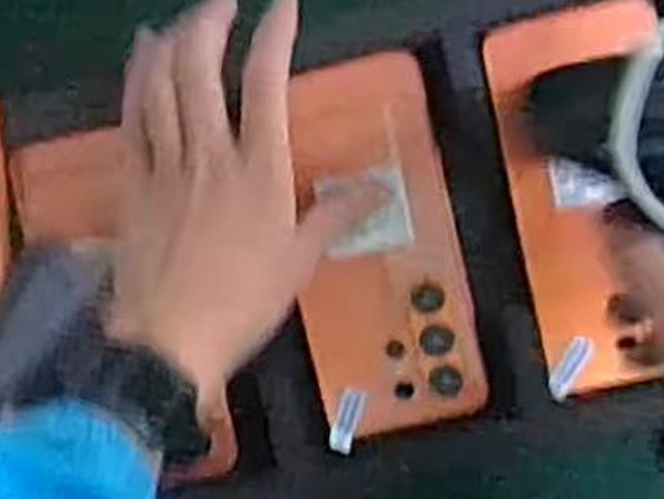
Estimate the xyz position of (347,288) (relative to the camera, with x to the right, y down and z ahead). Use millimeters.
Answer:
(7, 18, 550)

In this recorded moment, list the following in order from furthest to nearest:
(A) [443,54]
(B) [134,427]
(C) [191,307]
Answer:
(A) [443,54] → (C) [191,307] → (B) [134,427]

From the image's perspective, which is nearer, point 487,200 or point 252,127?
point 252,127

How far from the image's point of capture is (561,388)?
555 mm

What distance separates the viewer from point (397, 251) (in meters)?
0.551

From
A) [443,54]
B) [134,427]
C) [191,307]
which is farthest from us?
[443,54]

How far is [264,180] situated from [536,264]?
0.484ft

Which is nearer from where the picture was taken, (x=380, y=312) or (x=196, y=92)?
(x=196, y=92)

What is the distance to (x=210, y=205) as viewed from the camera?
48.0cm

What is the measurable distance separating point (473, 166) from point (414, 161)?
0.027m

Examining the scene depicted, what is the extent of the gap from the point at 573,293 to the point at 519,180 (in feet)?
0.188

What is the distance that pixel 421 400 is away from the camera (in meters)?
0.553

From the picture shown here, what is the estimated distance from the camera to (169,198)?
48.8 cm

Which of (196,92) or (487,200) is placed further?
(487,200)

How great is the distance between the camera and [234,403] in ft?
1.813

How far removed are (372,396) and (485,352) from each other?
0.057m

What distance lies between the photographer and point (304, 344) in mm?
552

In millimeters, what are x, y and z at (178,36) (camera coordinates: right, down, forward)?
(-65, -89, 497)

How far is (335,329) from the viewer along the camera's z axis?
1.809 feet

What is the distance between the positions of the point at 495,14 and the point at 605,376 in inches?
6.67

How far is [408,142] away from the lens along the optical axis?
55.0 centimetres

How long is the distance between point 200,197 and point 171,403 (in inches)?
3.46

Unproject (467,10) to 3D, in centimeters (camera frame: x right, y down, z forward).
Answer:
(5.8, -10.4, 53.9)
